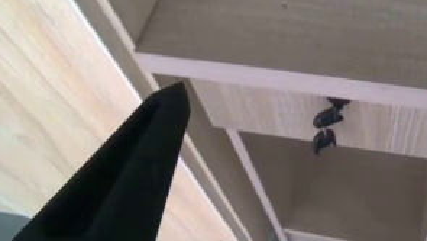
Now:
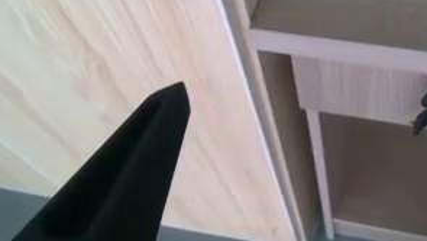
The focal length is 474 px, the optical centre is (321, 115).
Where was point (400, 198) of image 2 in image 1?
[353, 207]
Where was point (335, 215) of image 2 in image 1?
[285, 226]
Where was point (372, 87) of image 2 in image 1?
[274, 107]
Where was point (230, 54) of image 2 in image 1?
[119, 78]
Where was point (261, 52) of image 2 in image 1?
[156, 75]
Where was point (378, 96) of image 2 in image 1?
[282, 115]
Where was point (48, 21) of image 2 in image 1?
out of view
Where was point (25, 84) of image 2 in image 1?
out of view
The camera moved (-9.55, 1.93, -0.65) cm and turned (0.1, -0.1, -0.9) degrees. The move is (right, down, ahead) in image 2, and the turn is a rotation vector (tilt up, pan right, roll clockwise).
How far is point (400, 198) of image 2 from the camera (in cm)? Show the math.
Same point in image 1: (353, 207)
Lens distortion: small
With the camera's turn undone = (353, 207) rotated by (-0.1, 0.1, 0.9) degrees = (352, 208)
Shift in x = 352 - 400 = -48 px
Pixels from centre = 352 - 321 = 31 px
Depth = (focal length * move right - pixels from centre * move ahead) / shift = (474 * (-9.55) - 31 * (-0.65)) / (-48) = (-4526.7 - (-20.15)) / (-48) = -4506.55 / (-48) = 93.9 cm
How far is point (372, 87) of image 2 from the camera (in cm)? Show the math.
Same point in image 1: (274, 107)
Lens distortion: small
With the camera's turn undone = (274, 107) rotated by (-0.1, 0.1, 0.9) degrees = (275, 107)
Shift in x = 275 - 372 = -97 px
Pixels from centre = 275 - 321 = -46 px
Depth = (focal length * move right - pixels from centre * move ahead) / shift = (474 * (-9.55) - (-46) * (-0.65)) / (-97) = (-4526.7 - 29.9) / (-97) = -4556.6 / (-97) = 47.0 cm
